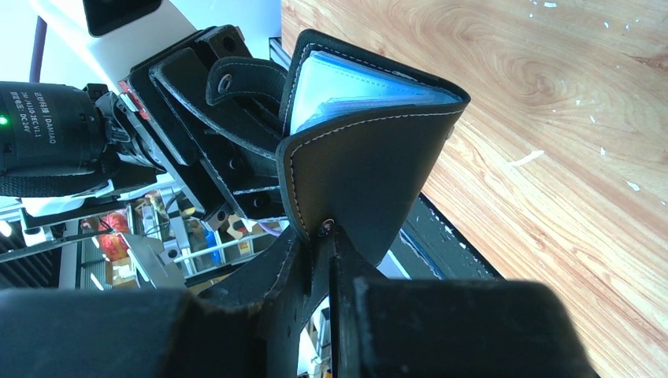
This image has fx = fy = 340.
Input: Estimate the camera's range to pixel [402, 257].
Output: 461 mm
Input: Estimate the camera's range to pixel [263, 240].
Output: 4807 mm
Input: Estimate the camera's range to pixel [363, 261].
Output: 96 mm
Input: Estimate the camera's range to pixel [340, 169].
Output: 119 mm
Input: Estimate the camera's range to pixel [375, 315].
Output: 32 mm
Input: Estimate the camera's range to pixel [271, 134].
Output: 167 mm
